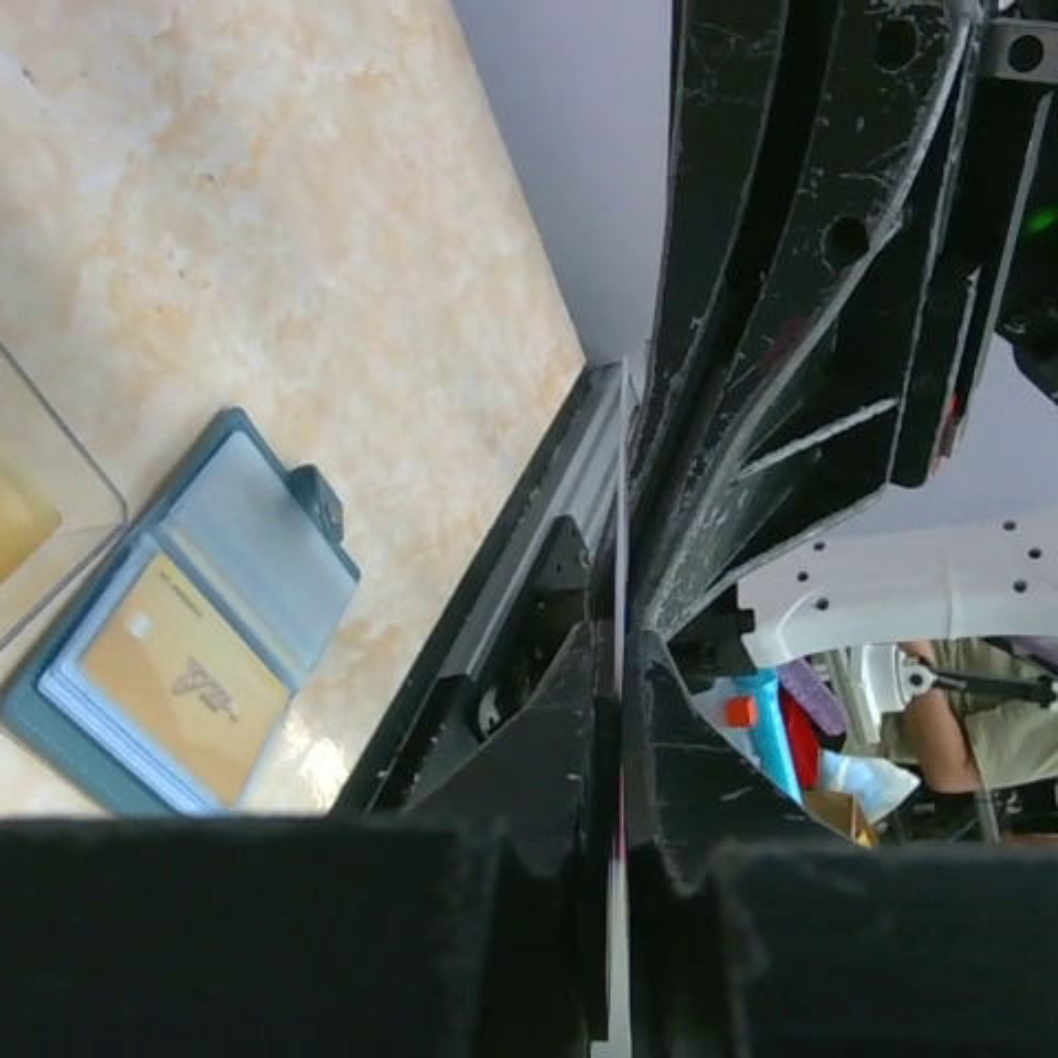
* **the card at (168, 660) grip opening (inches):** 2.1
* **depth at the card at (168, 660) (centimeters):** 34.0
